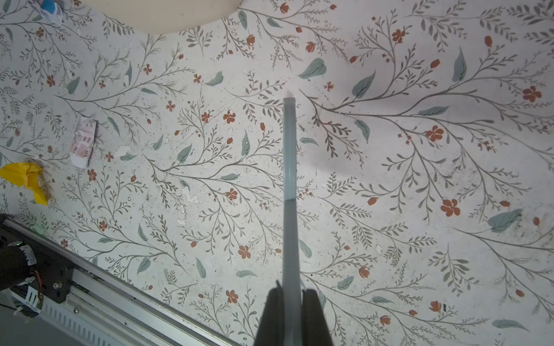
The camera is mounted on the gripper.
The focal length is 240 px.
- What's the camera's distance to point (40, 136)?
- Around 43.1cm
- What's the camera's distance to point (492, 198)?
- Around 22.6cm
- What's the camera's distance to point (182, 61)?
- Around 33.3cm
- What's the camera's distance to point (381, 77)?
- Around 25.2cm
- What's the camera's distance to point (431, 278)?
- Around 24.9cm
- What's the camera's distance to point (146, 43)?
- Around 34.9cm
